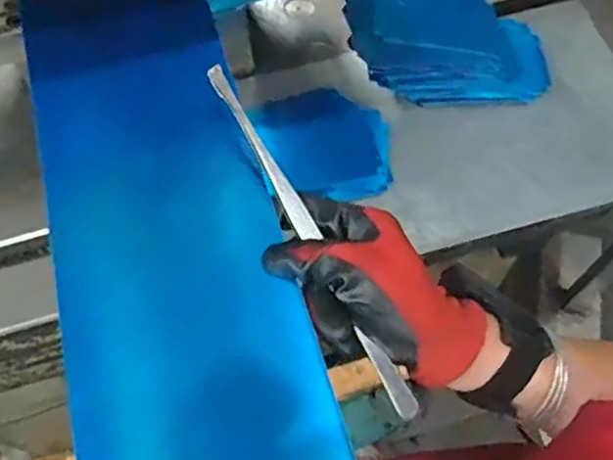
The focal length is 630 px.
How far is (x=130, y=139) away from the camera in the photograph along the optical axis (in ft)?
1.48

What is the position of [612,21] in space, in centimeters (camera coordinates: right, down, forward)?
(34.6, -23.6, 71.5)

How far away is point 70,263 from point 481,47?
1.548 ft

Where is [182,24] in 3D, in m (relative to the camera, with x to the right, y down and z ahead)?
(-0.094, -0.155, 0.480)

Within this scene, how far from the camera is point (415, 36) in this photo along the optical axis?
0.64 metres

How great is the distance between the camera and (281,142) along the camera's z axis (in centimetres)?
65.6

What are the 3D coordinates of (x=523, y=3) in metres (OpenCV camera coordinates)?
(0.248, -0.260, 0.725)

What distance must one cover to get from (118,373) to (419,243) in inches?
13.33

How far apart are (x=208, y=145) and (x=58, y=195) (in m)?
0.11

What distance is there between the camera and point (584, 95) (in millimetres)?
671

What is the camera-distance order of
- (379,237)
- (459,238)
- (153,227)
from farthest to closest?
(459,238)
(153,227)
(379,237)

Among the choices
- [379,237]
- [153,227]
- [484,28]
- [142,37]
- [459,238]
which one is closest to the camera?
[379,237]

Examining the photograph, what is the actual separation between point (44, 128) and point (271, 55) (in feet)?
1.13

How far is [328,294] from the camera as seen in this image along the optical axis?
37.5 centimetres

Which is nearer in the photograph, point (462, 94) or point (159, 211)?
point (159, 211)

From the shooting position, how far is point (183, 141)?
45.5 cm

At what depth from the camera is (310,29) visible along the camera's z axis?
72.9 cm

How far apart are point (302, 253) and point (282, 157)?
291 mm

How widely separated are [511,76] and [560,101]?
0.06m

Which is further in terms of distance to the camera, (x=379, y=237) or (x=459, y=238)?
(x=459, y=238)

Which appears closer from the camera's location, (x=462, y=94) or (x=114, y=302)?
(x=114, y=302)

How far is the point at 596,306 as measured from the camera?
145.9 cm

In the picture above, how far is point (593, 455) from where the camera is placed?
0.29 m
